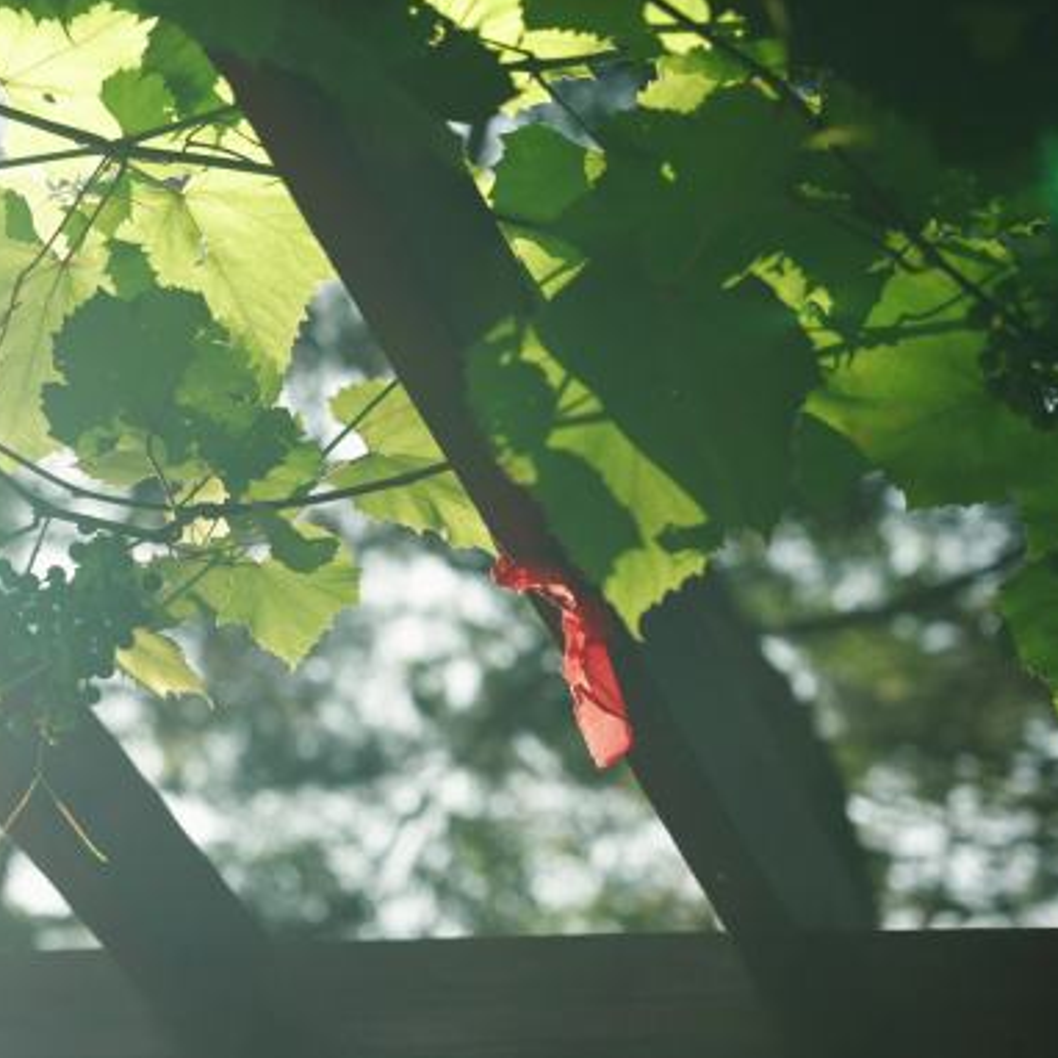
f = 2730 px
<question>how far away is the grape leaf at (574, 472) from the camera in this shot
[m]</question>
<answer>1.13 meters</answer>
<question>Please report the distance between the lens and point (112, 602). [m]</question>
<answer>1.37 meters</answer>
<question>Give me the depth of the diagonal wooden beam at (696, 641). [m]</question>
<answer>1.47 meters</answer>
<question>Give an estimate of the distance between the red cloth at (580, 657) and the diagonal wooden beam at (696, 641). [m]</question>
<answer>0.17 meters</answer>
